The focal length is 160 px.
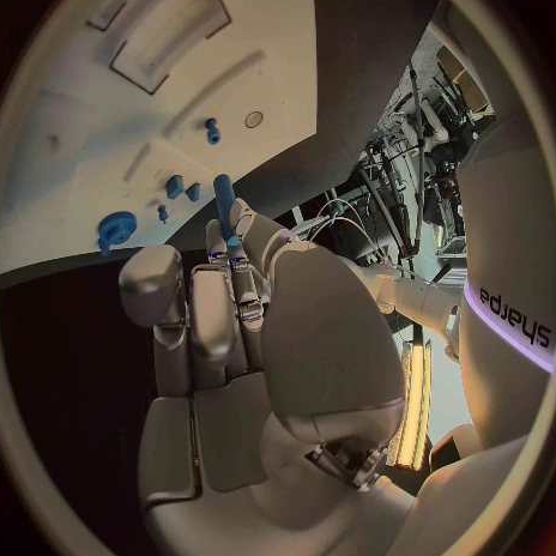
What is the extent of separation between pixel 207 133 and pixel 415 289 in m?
0.515

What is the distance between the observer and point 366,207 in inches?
53.88

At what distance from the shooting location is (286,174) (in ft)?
1.130

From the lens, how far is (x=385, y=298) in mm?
410

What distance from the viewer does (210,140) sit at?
0.126 meters

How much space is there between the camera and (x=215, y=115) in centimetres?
12.1

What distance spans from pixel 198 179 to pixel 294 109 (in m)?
0.154

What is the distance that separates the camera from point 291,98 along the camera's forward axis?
0.145 meters

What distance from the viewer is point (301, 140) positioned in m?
0.238

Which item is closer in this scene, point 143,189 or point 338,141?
point 143,189

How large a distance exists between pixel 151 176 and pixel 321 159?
351mm

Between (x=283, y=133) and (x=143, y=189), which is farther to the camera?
(x=283, y=133)

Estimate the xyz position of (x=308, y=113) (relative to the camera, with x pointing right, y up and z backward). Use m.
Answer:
(0.043, 0.184, -0.178)

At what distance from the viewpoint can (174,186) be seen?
0.166 metres

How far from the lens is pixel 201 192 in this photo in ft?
0.794

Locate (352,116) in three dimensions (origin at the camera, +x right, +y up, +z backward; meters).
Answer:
(0.133, 0.228, -0.212)

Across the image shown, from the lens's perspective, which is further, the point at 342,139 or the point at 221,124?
the point at 342,139

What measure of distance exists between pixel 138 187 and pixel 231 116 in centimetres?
13.3

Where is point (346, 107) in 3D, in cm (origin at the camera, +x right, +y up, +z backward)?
(10.9, 21.5, -18.6)

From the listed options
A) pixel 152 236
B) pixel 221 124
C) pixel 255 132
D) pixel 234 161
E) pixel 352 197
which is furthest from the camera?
pixel 352 197

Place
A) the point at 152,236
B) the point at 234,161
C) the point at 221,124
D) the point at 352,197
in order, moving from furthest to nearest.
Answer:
1. the point at 352,197
2. the point at 152,236
3. the point at 234,161
4. the point at 221,124

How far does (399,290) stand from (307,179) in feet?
1.202

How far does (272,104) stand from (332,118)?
0.125 meters
